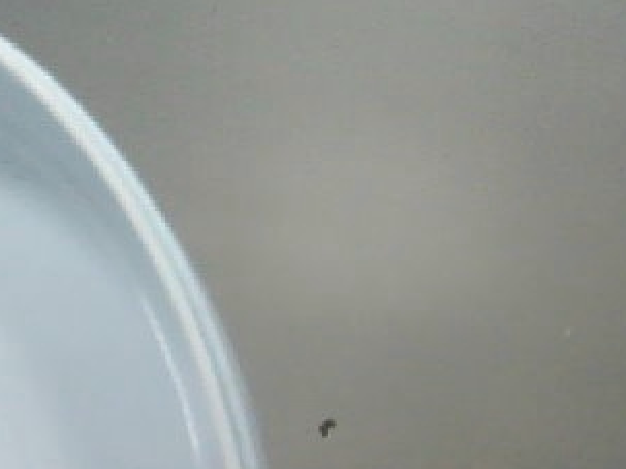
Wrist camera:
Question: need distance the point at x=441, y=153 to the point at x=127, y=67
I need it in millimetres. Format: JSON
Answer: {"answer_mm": 381}

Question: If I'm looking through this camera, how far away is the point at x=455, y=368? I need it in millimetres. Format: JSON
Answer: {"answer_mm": 1050}

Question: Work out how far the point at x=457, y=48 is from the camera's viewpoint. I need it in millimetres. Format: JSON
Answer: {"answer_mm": 1675}

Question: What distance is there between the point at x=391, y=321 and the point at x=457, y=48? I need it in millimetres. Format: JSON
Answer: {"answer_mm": 747}

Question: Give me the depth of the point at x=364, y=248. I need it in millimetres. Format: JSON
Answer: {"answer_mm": 1064}

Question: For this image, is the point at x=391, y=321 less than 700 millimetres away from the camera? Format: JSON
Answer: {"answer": false}

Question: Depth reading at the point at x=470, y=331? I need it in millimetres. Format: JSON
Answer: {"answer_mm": 1053}

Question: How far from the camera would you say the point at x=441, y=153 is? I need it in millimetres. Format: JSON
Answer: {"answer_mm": 1131}

